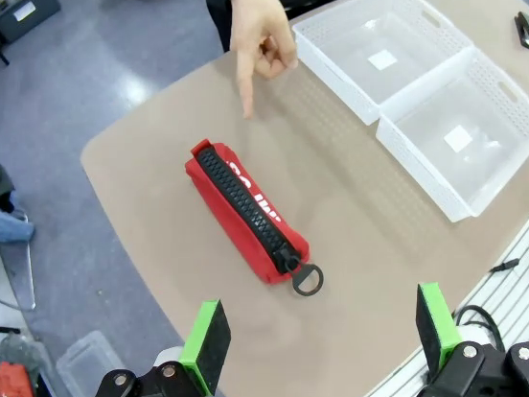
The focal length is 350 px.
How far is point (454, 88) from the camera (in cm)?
60.4
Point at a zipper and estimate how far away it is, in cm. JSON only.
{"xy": [280, 249], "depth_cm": 40.4}
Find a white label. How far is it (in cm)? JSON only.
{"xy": [382, 59], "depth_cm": 61.8}
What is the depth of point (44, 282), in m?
1.344
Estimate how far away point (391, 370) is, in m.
0.442
